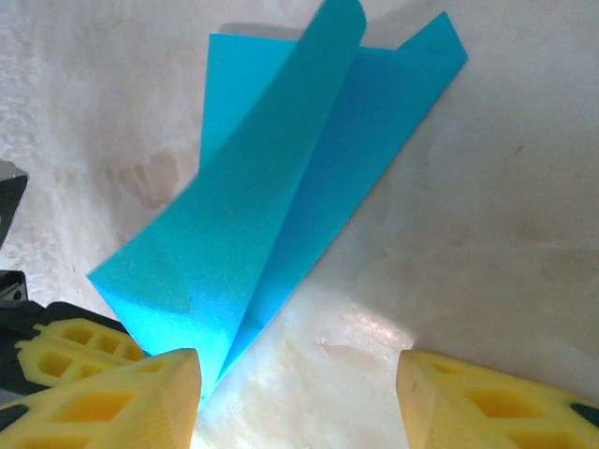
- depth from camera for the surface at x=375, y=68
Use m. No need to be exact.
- 0.08 metres
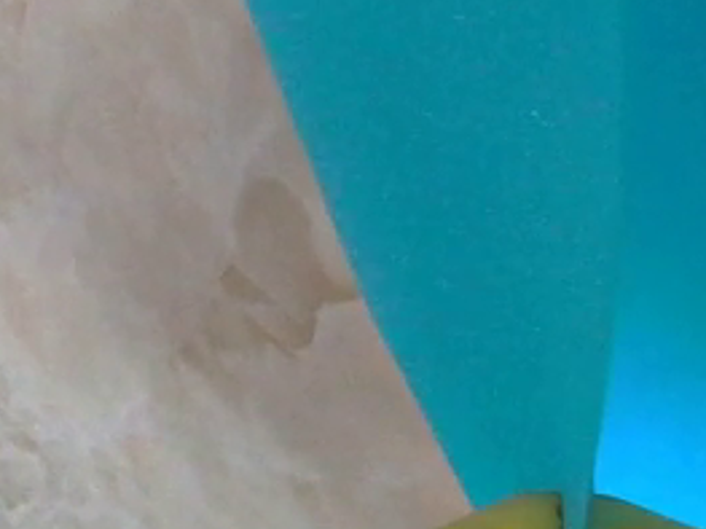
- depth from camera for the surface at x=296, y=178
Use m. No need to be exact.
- 0.17 metres
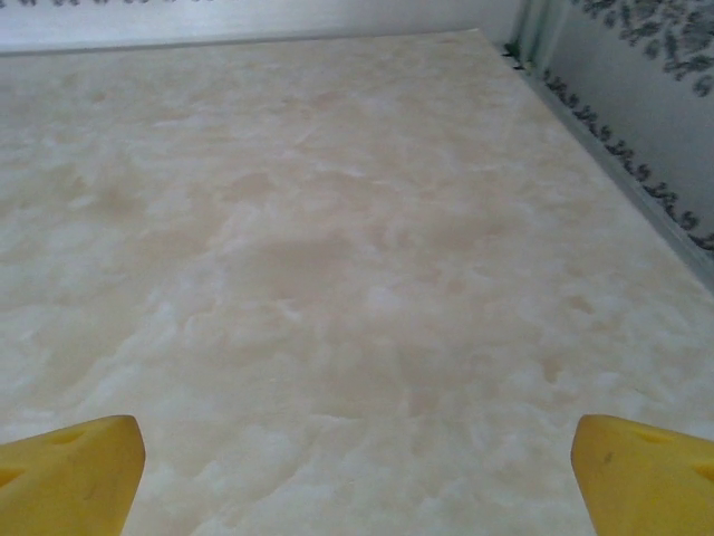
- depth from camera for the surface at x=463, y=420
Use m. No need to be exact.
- 0.20 metres
